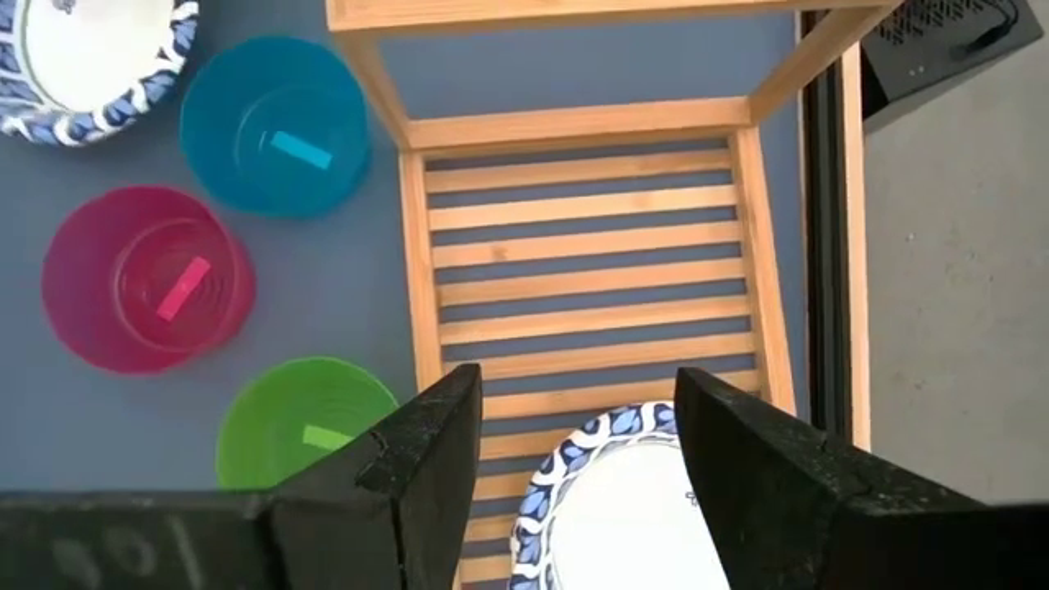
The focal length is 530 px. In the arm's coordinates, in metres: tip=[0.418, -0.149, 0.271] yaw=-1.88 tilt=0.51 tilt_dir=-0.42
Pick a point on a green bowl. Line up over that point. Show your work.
Green bowl: pixel (318, 400)
Where the gripper would land: (521, 378)
Offset right in the image: about -0.137 m
Offset up in the image: about -0.016 m
Image right, in the arm's axes = (cos(yaw), sin(yaw)) = (cos(-1.88), sin(-1.88)) = (-0.304, -0.953)
Image up, in the arm's axes = (-sin(yaw), cos(yaw)) = (0.953, -0.304)
Move = offset right * image right + offset up * image up = -0.137 * (-0.304, -0.953) + (-0.016) * (0.953, -0.304) = (0.026, 0.135) m
Goal = tip + move = (0.418, -0.149) + (0.026, 0.135) = (0.444, -0.014) m
Length of the move = sqrt(0.026^2 + 0.135^2) = 0.137 m
Already lined up (within 0.02 m)? 0.137 >= 0.02, so no
